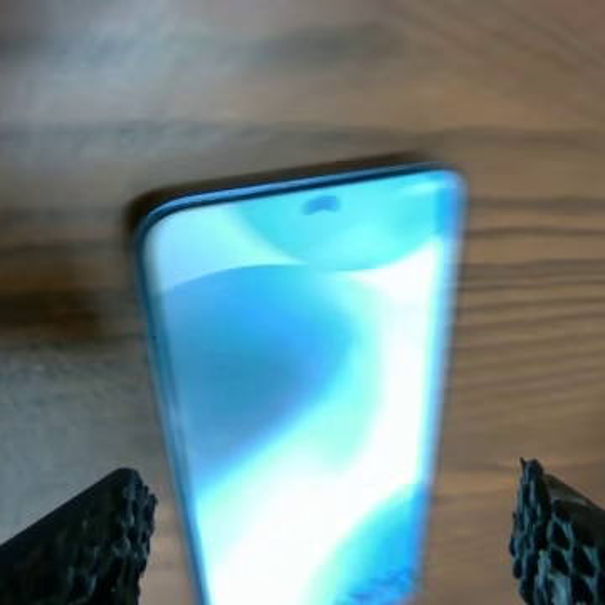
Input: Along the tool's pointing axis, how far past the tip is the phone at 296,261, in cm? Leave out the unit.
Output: 3.6
